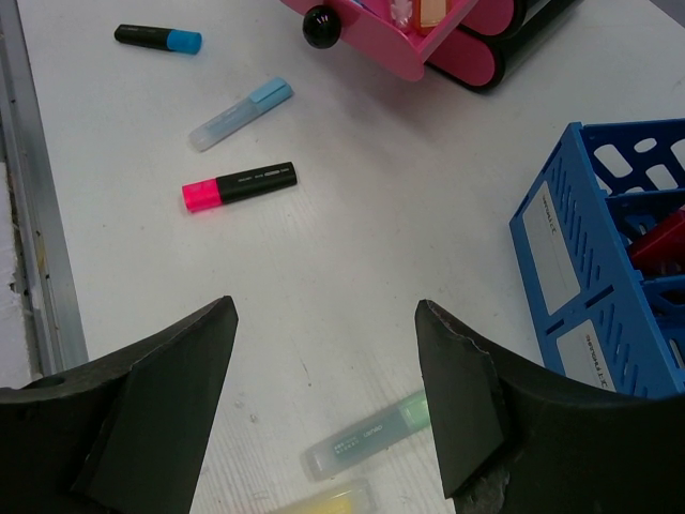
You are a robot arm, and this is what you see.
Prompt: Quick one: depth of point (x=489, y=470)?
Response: 3.1 inches.

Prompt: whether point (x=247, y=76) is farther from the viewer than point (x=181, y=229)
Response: Yes.

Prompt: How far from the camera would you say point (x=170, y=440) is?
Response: 3.8 inches.

